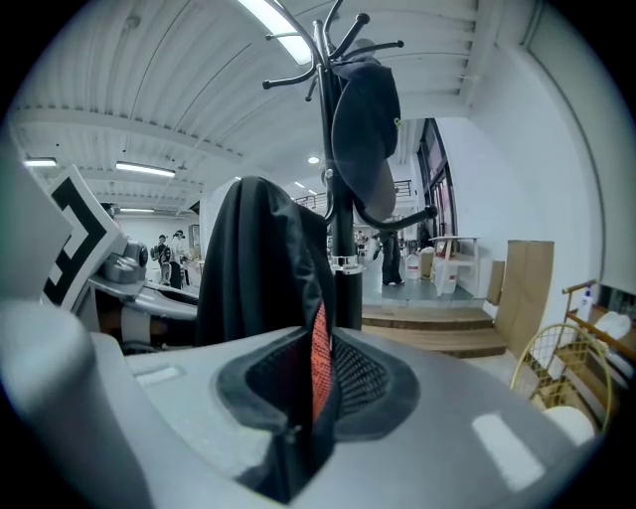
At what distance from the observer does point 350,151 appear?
13.1cm

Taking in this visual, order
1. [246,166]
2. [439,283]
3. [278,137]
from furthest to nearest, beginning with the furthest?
[246,166], [278,137], [439,283]

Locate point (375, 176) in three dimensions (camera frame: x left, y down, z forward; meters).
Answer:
(-0.066, -0.090, 0.160)

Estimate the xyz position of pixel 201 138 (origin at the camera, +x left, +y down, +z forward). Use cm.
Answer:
(194.0, -188.1, 172.0)

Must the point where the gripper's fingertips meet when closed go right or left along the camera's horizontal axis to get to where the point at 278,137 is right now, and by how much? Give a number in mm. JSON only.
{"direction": "left", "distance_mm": 662}

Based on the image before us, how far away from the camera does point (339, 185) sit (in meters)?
0.18

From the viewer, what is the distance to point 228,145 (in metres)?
2.11

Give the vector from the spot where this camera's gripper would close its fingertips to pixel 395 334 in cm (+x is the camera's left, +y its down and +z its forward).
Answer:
(-77.4, 77.3, 120.4)

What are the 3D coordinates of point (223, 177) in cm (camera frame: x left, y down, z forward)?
(226.8, -178.3, 297.1)

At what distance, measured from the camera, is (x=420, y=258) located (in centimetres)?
245.2

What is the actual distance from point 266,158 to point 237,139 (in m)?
0.67

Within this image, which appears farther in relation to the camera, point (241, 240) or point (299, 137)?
point (299, 137)

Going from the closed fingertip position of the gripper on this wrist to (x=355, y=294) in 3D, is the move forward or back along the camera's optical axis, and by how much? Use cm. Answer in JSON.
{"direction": "forward", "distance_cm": 8.9}

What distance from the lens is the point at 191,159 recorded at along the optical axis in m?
2.13

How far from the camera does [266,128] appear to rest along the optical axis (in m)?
1.88

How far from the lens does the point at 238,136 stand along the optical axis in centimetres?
194.9

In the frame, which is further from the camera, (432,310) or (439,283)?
(439,283)

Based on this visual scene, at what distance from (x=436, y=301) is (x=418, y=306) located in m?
0.23

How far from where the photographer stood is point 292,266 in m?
0.11

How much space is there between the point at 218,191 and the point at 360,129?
441.9 centimetres

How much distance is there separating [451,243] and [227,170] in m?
4.21

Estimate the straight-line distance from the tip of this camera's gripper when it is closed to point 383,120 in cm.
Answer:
21.1

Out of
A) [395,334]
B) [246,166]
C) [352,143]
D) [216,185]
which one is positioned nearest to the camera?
[352,143]

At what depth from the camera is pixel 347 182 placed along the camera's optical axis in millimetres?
143

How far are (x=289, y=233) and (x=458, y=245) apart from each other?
8.623ft

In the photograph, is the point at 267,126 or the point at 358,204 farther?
the point at 267,126

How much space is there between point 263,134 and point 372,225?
9.149 ft
